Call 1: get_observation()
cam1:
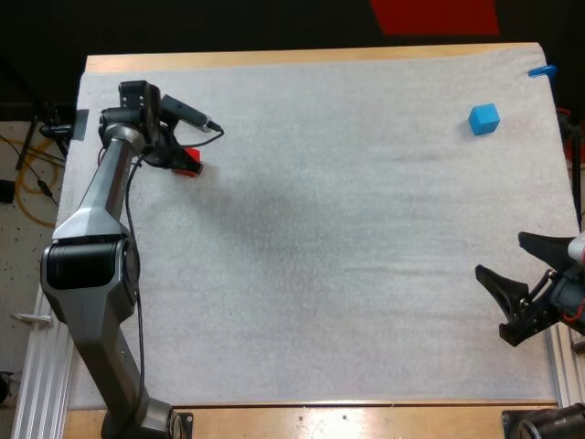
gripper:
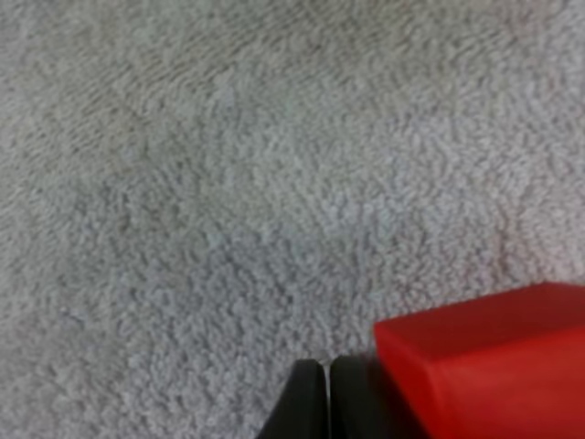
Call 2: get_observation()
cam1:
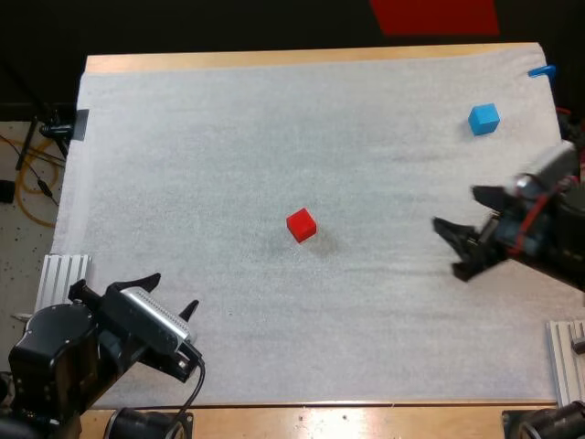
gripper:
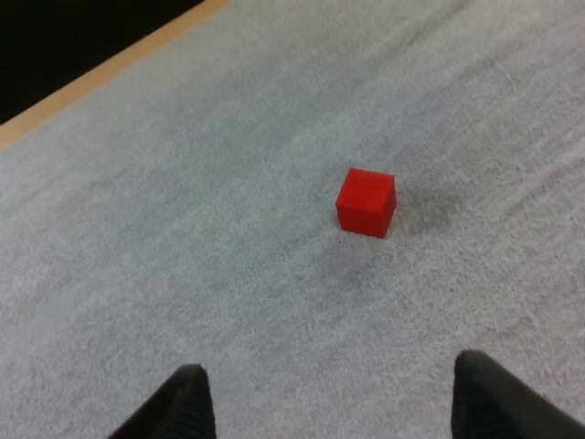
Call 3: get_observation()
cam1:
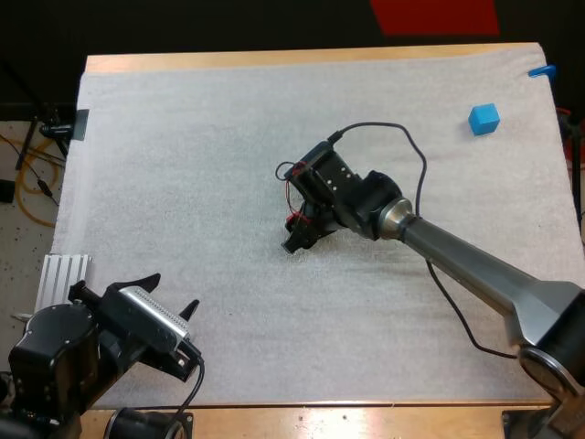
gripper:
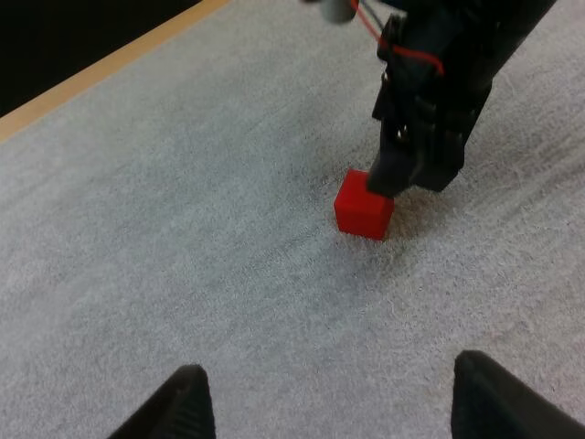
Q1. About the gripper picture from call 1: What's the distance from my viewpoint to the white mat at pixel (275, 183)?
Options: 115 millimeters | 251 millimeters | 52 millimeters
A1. 115 millimeters

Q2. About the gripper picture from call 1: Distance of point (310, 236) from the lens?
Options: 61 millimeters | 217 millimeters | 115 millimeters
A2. 115 millimeters

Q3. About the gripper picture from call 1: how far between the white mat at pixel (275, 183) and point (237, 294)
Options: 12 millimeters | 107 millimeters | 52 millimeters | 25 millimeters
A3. 25 millimeters

